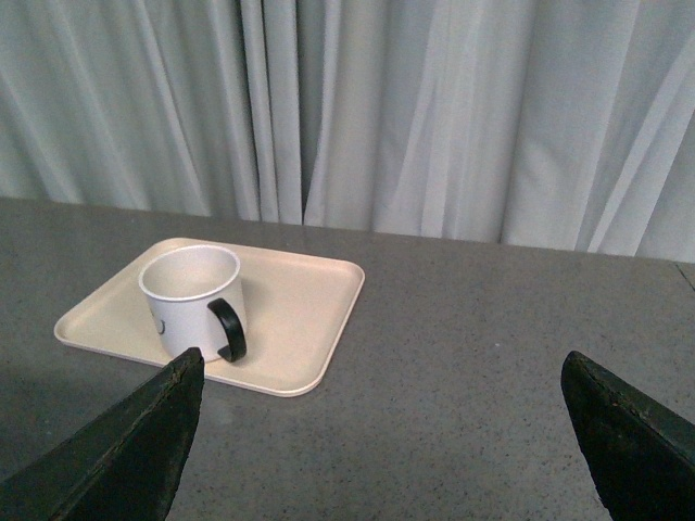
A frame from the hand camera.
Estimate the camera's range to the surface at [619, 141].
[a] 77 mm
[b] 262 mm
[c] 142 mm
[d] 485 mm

[d]

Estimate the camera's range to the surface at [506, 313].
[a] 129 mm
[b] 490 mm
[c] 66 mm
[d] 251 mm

[b]

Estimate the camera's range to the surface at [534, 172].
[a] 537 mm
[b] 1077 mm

[a]

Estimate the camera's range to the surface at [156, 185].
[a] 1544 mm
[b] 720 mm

[b]

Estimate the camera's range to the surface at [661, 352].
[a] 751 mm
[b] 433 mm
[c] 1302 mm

[b]

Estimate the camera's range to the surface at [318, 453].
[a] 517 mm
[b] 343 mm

[b]

